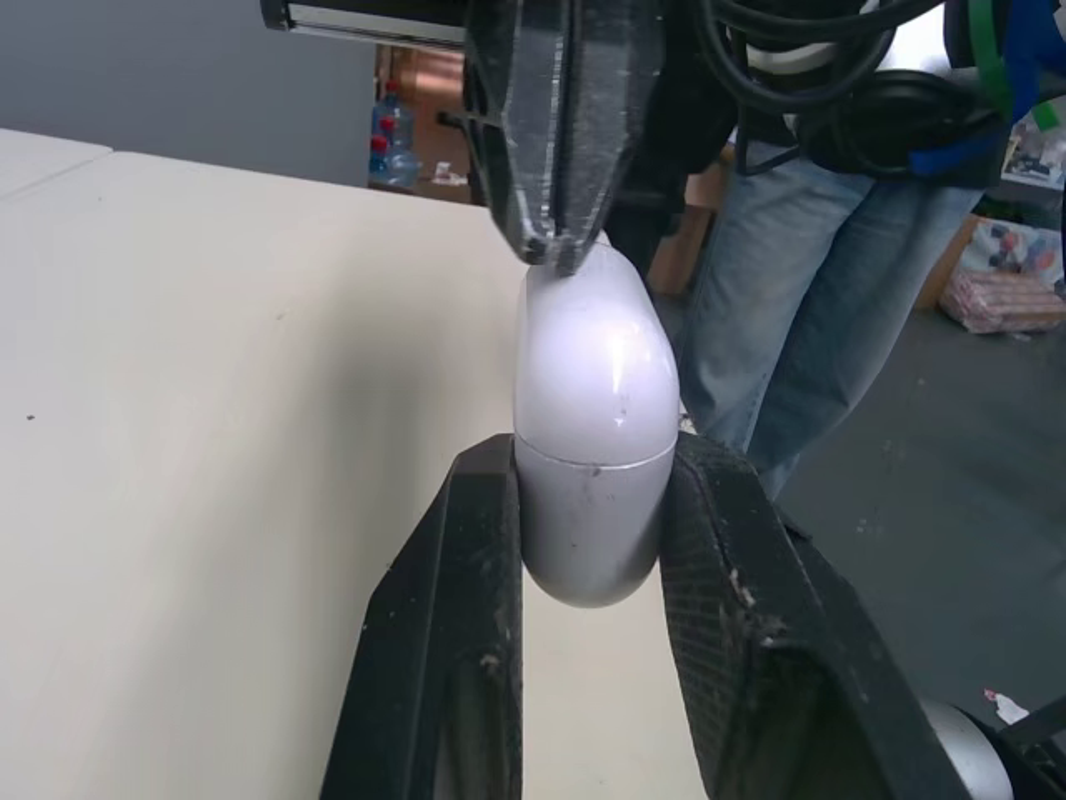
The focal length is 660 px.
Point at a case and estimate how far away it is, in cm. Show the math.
Position in the image: (595, 419)
Opposite edges: (513, 422), (678, 422)
Apparent size = 678 - 513 = 165 px
Physical size: about 2.0 cm
Distance = focal length * physical size / apparent size = 660 * 2.0 / 165 = 8.0 cm
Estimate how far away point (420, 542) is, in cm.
7.0
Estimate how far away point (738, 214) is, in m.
0.85
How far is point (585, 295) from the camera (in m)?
0.09
